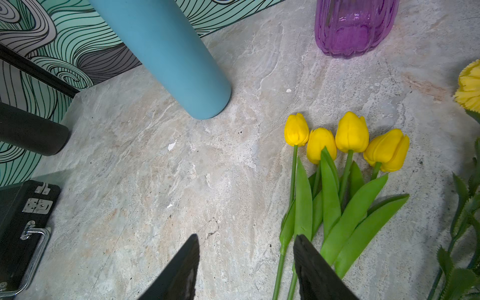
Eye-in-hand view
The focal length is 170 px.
Operator: How far should the hand move laterally to line up with the fuzzy green stem seen at (350, 151) (cm)? Count right as positive.
Robot: 12.5
Operator: How far should the hand move laterally to line up with the purple vase (cm)? Count right as positive.
Robot: 14.9
Operator: How far should I advance the hand so its fingertips are level with the fuzzy green stem seen at (350, 151) (cm)?
Robot: 11.6
Operator: For this image, determine the depth of the purple vase. Measure in cm.
Robot: 23.1
